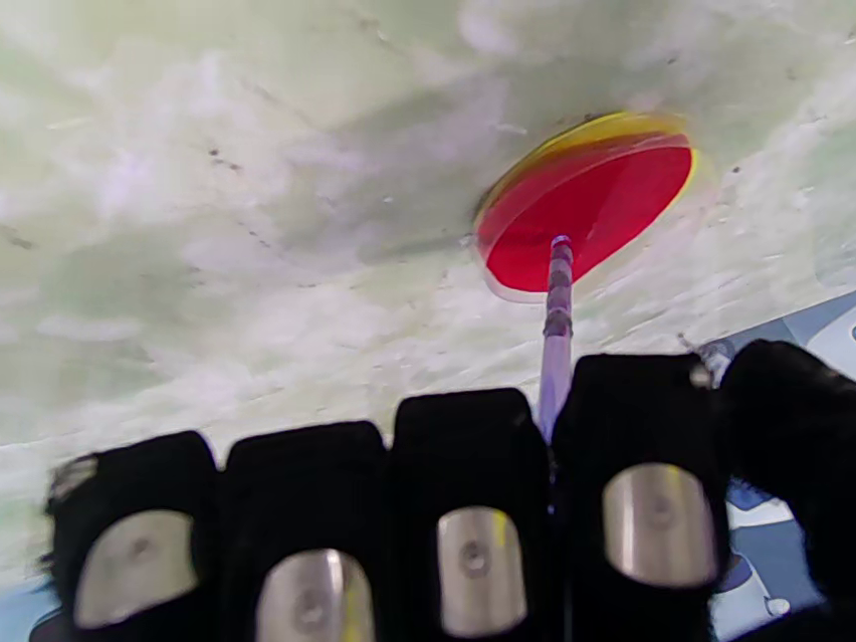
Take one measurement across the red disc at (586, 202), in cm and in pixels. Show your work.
True size: about 7.6 cm
Edges: (488, 269), (685, 137)
Apparent size = sqrt((685 - 488)^2 + (269 - 137)^2) = 237 px
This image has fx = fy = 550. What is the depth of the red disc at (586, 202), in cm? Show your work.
Depth = focal length * true size / apparent size = 550 * 7.6 / 237 = 17.6 cm
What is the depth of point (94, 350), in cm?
17.7
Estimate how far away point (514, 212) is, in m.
0.168
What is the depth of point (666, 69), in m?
0.149
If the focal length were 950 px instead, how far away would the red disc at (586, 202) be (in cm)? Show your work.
Depth = focal length * true size / apparent size = 950 * 7.6 / 237 = 30.5 cm
